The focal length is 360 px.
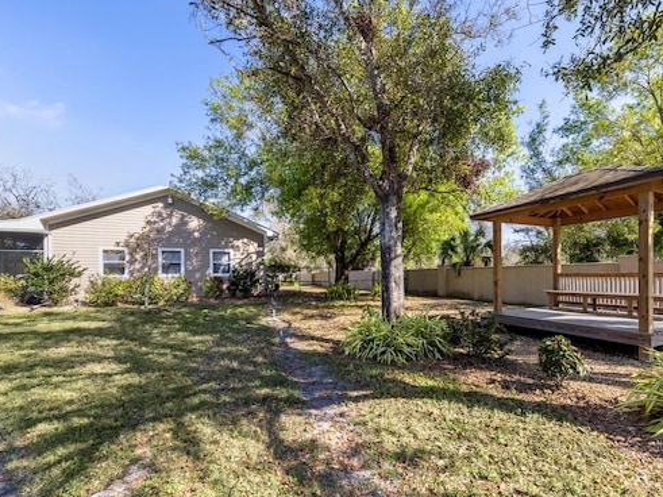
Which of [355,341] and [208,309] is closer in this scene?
[355,341]

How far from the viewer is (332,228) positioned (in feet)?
47.5

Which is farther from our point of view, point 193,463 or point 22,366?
point 22,366

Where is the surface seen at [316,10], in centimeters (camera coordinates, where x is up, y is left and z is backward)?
(449, 24, -710)

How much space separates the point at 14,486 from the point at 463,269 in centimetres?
1643

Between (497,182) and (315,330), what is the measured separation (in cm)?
1010

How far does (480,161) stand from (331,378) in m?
7.29

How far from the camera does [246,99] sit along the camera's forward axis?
1288 centimetres

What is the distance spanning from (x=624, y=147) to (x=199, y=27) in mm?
16066

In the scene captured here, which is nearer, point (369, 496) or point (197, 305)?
point (369, 496)

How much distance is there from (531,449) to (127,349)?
688 cm

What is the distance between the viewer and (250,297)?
15725mm

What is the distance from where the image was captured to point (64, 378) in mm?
5196

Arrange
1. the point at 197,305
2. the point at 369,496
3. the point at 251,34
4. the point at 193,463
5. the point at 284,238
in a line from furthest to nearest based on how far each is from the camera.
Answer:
the point at 284,238 > the point at 197,305 > the point at 251,34 > the point at 193,463 > the point at 369,496

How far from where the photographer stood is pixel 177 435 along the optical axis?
3.45 m

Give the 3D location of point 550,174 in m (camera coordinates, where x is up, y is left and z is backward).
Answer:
(4.03, -12.16, -19.09)

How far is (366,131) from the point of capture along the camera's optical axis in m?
8.84

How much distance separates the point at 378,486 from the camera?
2.55m

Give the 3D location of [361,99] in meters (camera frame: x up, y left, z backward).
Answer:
(3.43, -0.73, -8.49)

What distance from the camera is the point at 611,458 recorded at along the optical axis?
2.70 metres

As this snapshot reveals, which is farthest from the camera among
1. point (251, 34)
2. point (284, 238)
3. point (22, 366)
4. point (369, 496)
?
point (284, 238)

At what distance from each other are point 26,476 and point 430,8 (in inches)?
362

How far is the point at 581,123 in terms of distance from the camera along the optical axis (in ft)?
54.1
